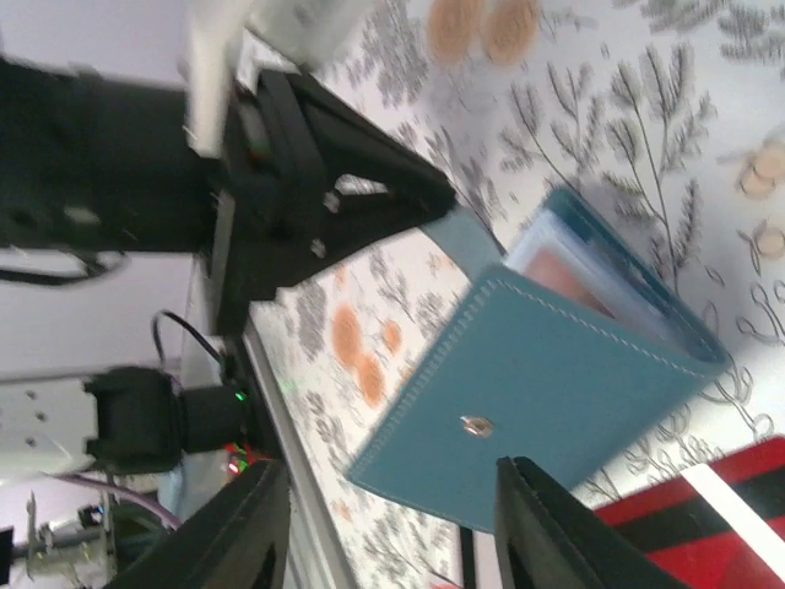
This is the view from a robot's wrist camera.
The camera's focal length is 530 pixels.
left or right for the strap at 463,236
That's right.
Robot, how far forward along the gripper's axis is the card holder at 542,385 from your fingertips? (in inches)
2 inches from the fingertips.
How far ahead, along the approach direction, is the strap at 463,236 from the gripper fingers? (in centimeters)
Roughly 15 centimeters.
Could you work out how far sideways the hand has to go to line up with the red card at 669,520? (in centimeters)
8 centimeters right or so.
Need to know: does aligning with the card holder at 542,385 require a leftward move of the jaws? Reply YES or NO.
NO
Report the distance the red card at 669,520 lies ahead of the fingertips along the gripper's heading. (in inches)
About 2 inches.
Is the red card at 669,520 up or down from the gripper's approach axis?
Go down.
